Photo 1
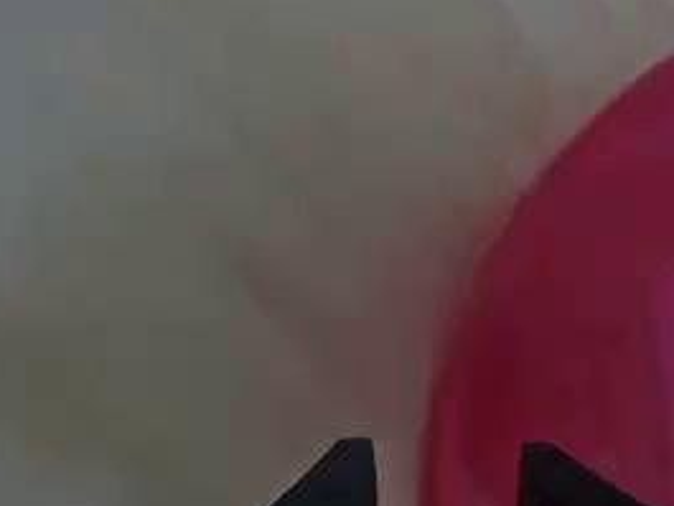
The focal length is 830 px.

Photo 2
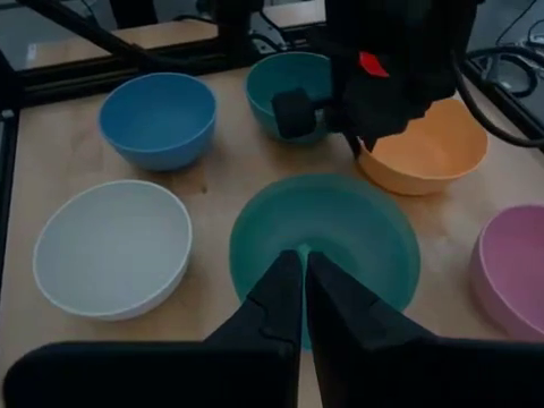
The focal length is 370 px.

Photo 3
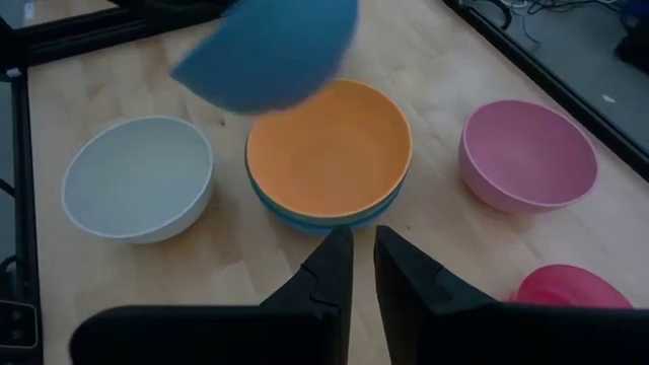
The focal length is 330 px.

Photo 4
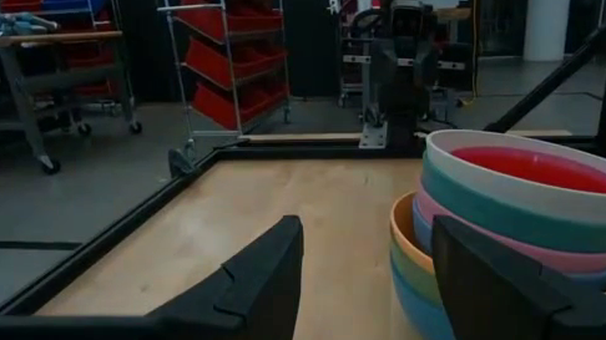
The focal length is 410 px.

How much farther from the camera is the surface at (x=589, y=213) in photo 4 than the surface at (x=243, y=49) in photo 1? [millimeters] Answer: 82 mm
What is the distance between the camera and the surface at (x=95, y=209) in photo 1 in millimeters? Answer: 133 mm
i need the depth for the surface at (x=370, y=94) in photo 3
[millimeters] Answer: 358 mm
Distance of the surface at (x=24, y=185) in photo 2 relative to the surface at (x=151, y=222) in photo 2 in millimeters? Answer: 214 mm
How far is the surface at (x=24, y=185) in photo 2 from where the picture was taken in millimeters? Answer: 478 mm
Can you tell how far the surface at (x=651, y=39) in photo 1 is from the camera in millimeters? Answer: 141 mm
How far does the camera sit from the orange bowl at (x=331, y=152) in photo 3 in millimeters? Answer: 380 mm
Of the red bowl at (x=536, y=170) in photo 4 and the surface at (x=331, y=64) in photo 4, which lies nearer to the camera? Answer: The red bowl at (x=536, y=170) in photo 4
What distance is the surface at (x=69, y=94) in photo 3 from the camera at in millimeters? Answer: 491 mm
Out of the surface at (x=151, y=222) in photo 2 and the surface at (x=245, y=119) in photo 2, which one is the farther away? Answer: The surface at (x=245, y=119) in photo 2
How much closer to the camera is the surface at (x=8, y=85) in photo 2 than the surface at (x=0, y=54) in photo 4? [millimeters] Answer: 2427 mm
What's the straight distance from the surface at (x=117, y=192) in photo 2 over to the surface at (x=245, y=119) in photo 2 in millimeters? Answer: 240 mm
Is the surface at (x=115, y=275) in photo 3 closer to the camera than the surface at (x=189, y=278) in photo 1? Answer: No
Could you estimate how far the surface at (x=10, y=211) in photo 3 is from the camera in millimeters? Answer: 392 mm
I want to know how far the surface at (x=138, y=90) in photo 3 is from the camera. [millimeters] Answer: 498 mm
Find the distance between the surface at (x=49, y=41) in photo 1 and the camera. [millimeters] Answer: 131 mm
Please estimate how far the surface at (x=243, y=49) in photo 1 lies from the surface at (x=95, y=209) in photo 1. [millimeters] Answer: 34 mm
